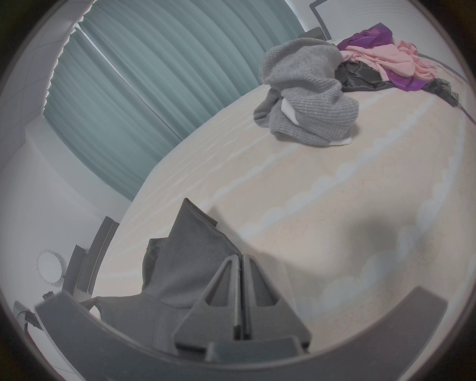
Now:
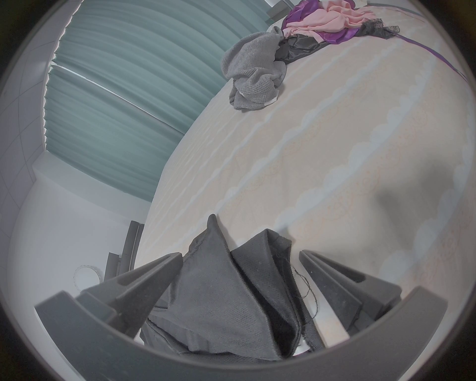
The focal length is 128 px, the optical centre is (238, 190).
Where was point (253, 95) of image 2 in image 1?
[323, 123]
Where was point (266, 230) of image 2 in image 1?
moved
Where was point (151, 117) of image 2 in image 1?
[152, 113]
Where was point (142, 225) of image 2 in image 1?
[116, 223]
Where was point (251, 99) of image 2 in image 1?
[312, 127]
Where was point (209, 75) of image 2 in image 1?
[225, 84]
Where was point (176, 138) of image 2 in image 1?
[173, 141]
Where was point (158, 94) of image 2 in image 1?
[166, 90]
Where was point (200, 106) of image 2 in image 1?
[207, 114]
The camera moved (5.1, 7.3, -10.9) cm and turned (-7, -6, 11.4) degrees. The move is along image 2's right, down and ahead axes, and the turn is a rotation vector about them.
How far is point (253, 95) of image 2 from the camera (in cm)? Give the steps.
Same point in image 1: (323, 123)
Lens distortion: too large to triangulate
Depth ≈ 19.7 cm
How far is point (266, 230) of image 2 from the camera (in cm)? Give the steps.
Same point in image 1: it moved, so can't triangulate
Depth ≈ 10.0 cm
